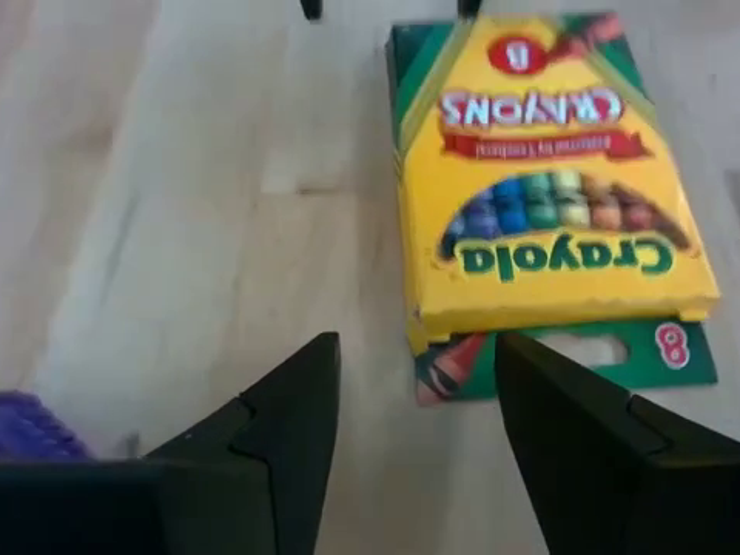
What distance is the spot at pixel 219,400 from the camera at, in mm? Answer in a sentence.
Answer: The range from the camera to the spot at pixel 219,400 is 113 mm.
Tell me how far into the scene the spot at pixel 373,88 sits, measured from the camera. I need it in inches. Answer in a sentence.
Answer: The z-distance from the camera to the spot at pixel 373,88 is 6.0 in.
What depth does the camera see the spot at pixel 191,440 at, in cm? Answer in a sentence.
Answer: The range from the camera to the spot at pixel 191,440 is 6.3 cm.
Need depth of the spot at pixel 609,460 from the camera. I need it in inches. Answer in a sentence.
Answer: The spot at pixel 609,460 sits 2.6 in from the camera.
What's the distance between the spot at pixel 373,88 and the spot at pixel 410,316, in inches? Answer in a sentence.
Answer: The direct distance between the spot at pixel 373,88 and the spot at pixel 410,316 works out to 3.1 in.
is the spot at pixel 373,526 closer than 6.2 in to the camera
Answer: Yes.
